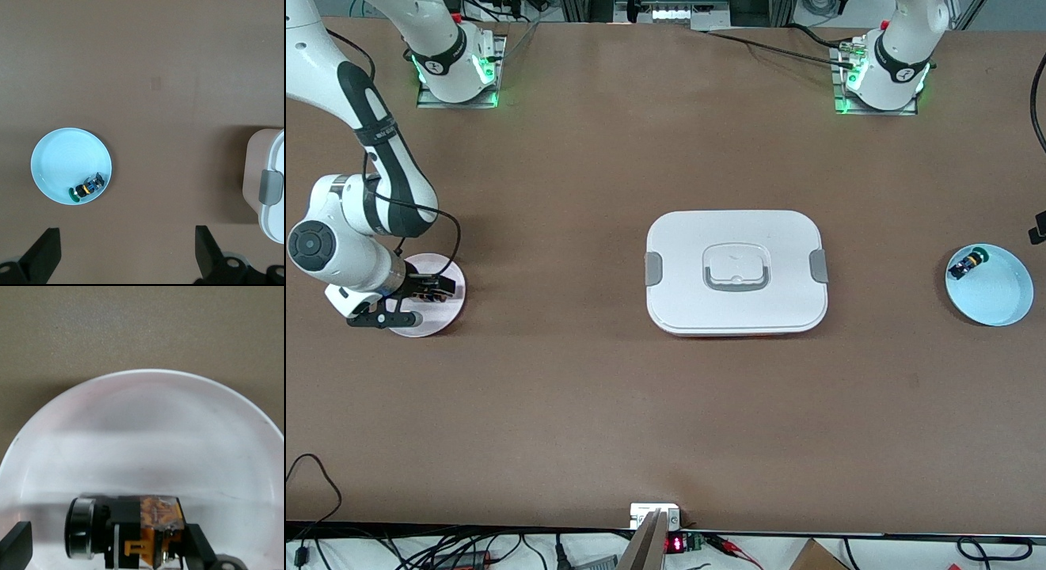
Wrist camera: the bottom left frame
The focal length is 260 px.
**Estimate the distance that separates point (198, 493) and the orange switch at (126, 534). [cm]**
5.6 centimeters

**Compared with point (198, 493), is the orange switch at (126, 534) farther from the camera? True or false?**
false

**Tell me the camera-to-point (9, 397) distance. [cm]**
15.3 centimeters

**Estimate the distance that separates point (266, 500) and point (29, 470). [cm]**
14.9 centimeters

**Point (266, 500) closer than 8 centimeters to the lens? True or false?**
false

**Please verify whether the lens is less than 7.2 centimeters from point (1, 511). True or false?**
false

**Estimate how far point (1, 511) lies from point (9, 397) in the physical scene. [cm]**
6.9 centimeters

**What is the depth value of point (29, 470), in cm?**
15.5 centimeters

